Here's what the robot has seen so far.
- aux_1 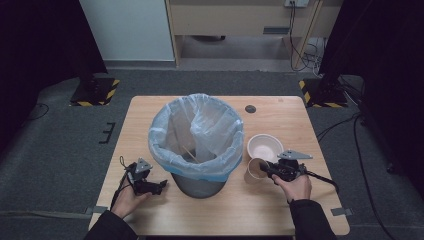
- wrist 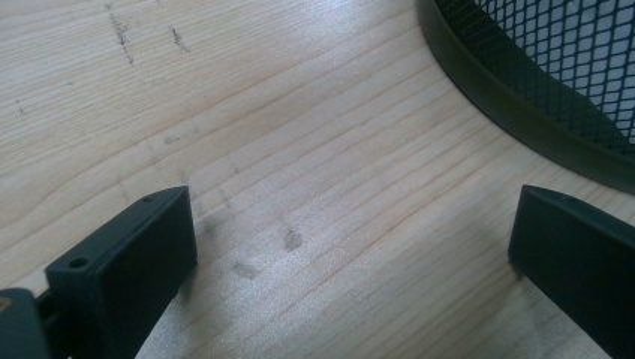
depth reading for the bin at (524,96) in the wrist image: 6.3 inches.
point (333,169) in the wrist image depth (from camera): 6.3 inches.
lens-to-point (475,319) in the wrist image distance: 5.3 inches.
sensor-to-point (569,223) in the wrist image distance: 3.3 inches.
